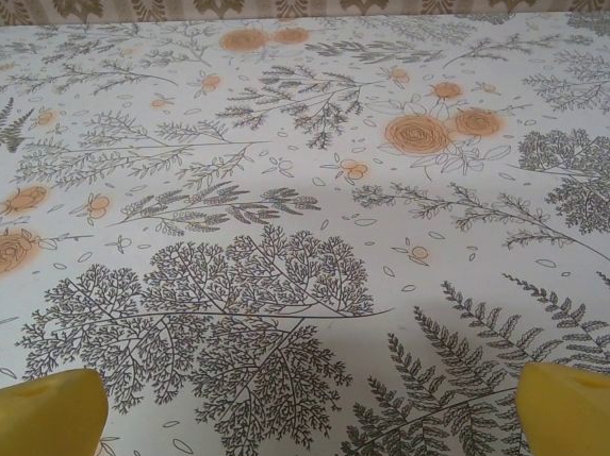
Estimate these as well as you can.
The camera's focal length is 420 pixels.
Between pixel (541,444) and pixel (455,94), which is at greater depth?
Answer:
Pixel (455,94)
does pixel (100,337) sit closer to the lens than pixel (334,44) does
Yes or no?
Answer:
Yes
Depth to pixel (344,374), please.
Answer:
6.5 inches
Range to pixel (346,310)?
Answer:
7.2 inches
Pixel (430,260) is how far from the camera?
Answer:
7.8 inches
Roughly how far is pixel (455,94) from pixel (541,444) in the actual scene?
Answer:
9.9 inches
